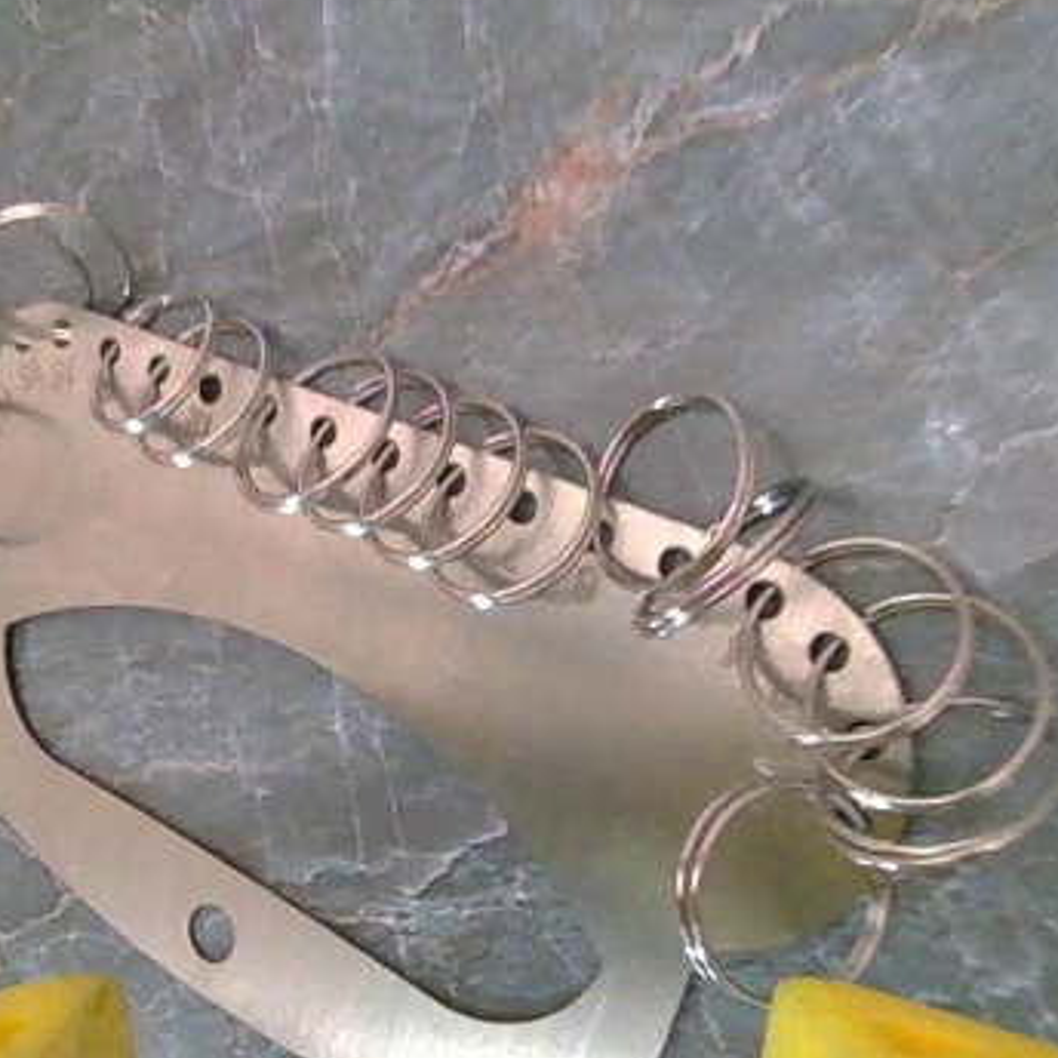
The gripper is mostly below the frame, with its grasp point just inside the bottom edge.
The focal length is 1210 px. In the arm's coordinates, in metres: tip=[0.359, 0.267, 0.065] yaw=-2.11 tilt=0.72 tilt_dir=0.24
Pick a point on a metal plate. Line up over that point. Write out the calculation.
Metal plate: at (595, 730)
Spot straight below the gripper: (670, 911)
Gap right in the picture ≈ -0.008 m
Gap up in the picture ≈ 0.020 m
Picture right, in the arm's axes = (cos(yaw), sin(yaw)) = (cos(-2.11), sin(-2.11)) = (-0.513, -0.858)
Picture up, in the arm's axes = (-sin(yaw), cos(yaw)) = (0.858, -0.513)
Move = gap right × picture right + gap up × picture up = -0.008 × (-0.513, -0.858) + 0.020 × (0.858, -0.513) = (0.021, -0.003) m
New position = tip + move = (0.359, 0.267) + (0.021, -0.003) = (0.380, 0.264) m
Distance to move = √(0.021² + (-0.003)²) = 0.021 m
Already lined up (within 0.02 m)? 0.021 ≥ 0.02, so no
